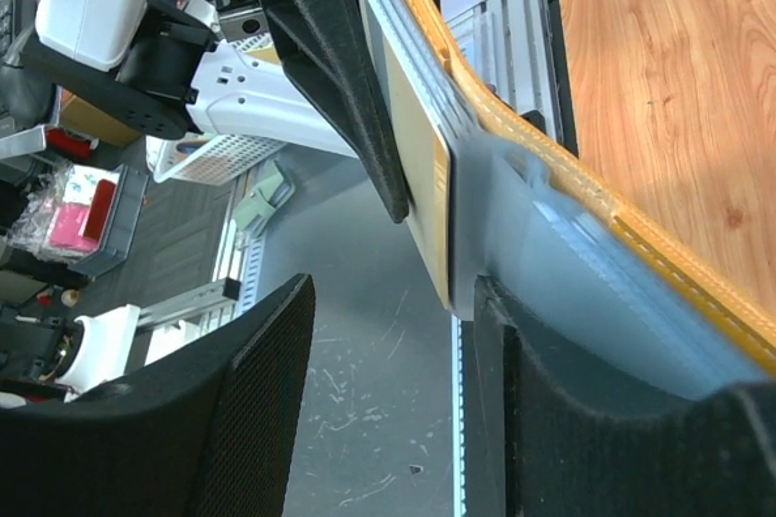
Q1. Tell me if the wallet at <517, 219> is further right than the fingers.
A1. Yes

